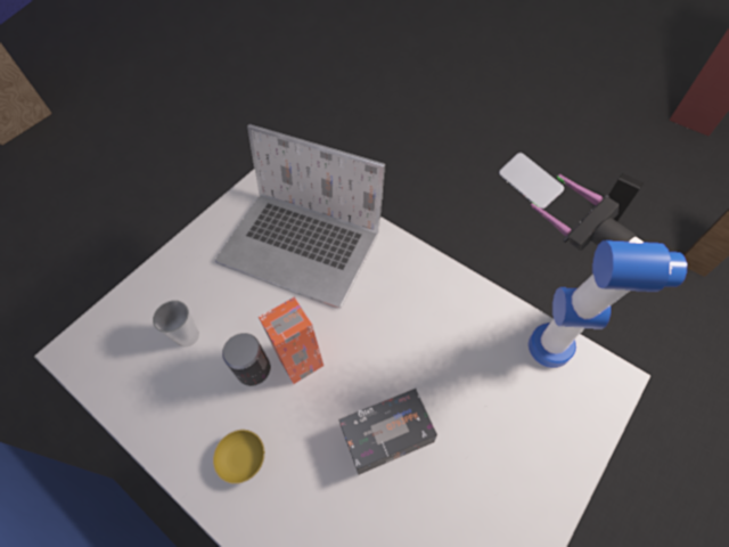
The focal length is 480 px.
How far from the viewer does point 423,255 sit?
3.762 feet

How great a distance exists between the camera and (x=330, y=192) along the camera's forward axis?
3.712 ft

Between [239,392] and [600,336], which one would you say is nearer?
[239,392]

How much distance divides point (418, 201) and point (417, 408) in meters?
1.377

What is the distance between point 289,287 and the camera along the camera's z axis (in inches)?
43.22

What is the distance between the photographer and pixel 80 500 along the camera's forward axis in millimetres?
1176

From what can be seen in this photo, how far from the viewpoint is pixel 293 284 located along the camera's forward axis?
1102 mm

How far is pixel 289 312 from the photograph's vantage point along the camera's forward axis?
847 mm

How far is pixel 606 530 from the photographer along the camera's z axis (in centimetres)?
145.2

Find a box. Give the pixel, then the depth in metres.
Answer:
(387, 431), 0.873 metres

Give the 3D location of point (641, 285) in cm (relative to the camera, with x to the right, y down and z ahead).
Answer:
(38.2, 1.6, 66.2)

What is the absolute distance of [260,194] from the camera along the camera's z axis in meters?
1.241

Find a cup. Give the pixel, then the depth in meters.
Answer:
(173, 319), 1.028 meters

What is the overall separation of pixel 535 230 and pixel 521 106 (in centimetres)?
78.1

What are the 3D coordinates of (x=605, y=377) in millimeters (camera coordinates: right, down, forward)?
(491, 212, 979)

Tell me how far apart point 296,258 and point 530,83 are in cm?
197.7

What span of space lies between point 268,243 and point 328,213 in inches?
6.47

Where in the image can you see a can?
[246, 359]

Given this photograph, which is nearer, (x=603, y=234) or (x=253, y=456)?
(x=253, y=456)

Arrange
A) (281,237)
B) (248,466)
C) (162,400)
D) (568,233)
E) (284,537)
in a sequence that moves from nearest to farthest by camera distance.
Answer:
(284,537), (248,466), (162,400), (568,233), (281,237)
